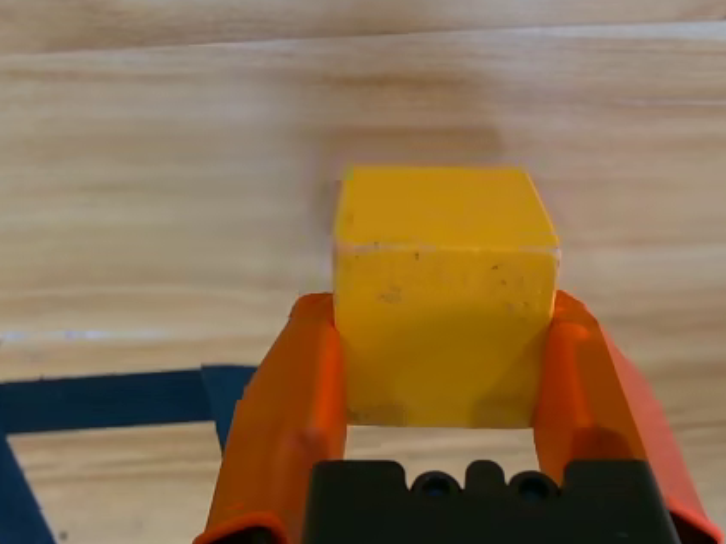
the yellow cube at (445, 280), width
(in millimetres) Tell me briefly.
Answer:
A gripper closing on the yellow cube at (445, 280) needs an opening of about 40 millimetres.
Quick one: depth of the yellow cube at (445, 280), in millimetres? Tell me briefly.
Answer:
The depth of the yellow cube at (445, 280) is 123 millimetres.
